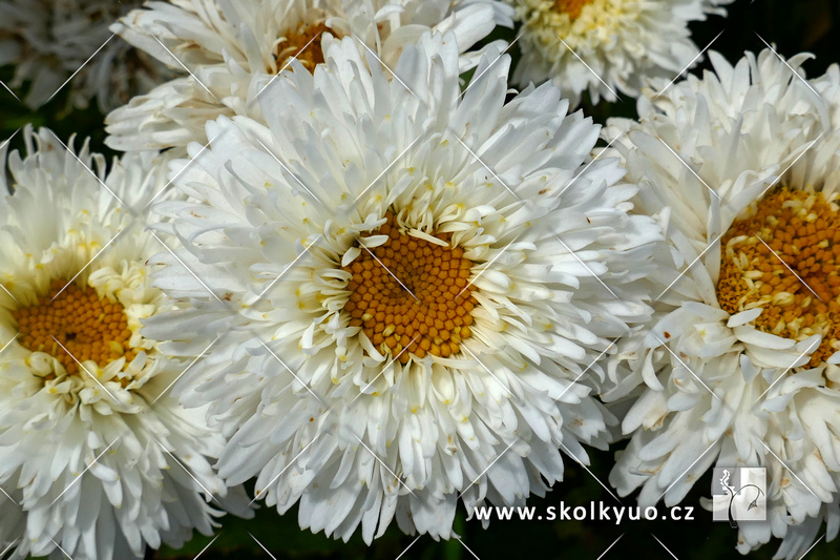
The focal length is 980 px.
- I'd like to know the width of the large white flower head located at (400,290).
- 8.9 centimetres
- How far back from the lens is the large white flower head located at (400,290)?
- 17.9 centimetres
